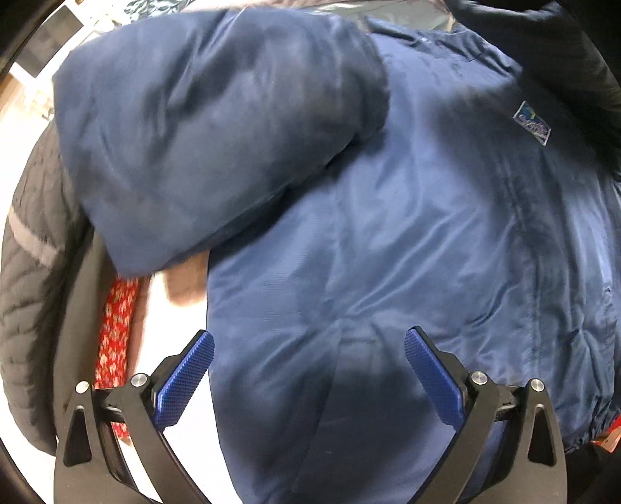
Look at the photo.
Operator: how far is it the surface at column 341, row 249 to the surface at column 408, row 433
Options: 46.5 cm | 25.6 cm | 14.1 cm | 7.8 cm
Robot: 14.1 cm
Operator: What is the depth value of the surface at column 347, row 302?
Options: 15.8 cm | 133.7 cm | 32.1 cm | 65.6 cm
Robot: 15.8 cm
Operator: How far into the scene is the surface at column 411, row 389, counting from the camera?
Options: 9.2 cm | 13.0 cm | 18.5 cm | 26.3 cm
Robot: 13.0 cm
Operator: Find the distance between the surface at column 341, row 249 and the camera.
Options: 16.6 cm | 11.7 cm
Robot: 16.6 cm
